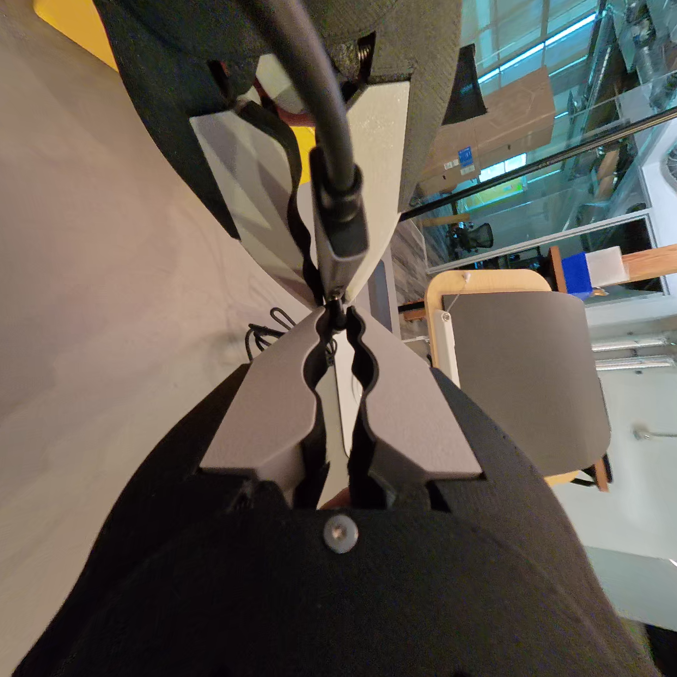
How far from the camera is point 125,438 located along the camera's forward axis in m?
0.210

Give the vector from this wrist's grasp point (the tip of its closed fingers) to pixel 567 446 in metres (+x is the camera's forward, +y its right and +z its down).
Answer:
(0.294, 0.359, 0.184)

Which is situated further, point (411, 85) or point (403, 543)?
point (411, 85)

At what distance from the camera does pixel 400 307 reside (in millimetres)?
2243

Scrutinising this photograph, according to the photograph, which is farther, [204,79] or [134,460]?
[134,460]

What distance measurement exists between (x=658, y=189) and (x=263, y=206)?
15.585ft

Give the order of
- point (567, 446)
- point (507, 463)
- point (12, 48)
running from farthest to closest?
point (567, 446) > point (12, 48) > point (507, 463)

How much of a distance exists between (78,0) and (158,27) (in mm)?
242

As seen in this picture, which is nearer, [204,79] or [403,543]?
[403,543]

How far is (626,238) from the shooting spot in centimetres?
346.2

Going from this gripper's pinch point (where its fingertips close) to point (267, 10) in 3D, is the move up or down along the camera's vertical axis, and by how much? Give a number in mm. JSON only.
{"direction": "up", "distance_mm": 32}

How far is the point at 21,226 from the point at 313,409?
0.237m

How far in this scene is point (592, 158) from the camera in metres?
4.171

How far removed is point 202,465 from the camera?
64 millimetres

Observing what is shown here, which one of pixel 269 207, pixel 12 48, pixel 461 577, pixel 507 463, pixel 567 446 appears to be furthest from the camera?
pixel 567 446

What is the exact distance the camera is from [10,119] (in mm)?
183

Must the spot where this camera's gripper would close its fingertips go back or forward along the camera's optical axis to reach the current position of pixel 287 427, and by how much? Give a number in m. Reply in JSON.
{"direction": "back", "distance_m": 0.079}

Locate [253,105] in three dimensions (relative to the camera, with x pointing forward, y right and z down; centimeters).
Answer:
(9.0, -2.7, -7.4)

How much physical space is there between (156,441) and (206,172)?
217 millimetres

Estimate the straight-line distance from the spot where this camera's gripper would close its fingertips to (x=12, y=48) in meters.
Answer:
0.283

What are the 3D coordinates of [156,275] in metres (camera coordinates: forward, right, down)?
(0.247, -0.159, -0.055)

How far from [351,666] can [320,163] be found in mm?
90

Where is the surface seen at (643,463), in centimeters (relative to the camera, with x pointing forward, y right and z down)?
(336.6, 361.3, 148.6)

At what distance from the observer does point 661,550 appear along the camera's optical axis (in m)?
3.250

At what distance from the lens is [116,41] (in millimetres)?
71

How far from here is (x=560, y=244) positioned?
4252mm

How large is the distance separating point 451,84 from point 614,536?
5345 millimetres
